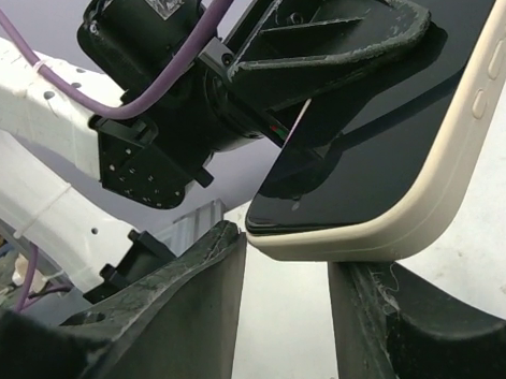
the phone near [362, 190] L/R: right
